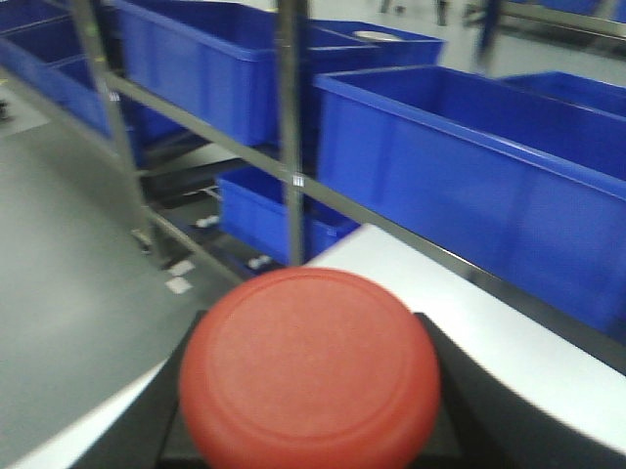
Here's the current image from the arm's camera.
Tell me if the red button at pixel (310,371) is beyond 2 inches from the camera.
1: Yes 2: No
1
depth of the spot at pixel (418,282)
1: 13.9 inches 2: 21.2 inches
2
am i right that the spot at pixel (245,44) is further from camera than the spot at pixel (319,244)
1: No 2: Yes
2
